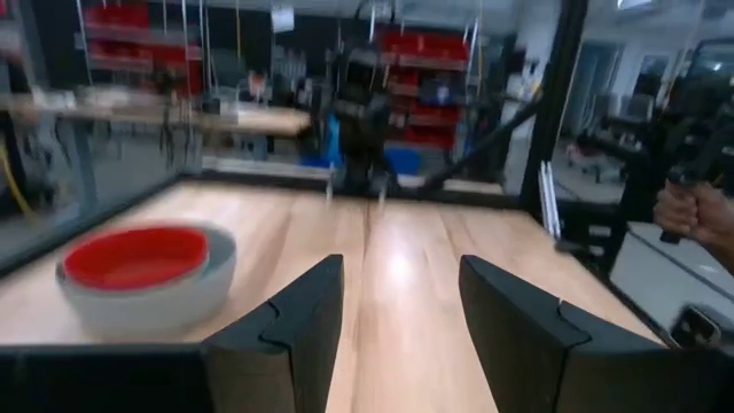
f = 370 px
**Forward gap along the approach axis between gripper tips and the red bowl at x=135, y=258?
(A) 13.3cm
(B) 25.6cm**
(B)

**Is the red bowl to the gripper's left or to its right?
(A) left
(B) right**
(A)

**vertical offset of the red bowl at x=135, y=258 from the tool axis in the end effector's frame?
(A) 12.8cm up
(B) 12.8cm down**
(B)

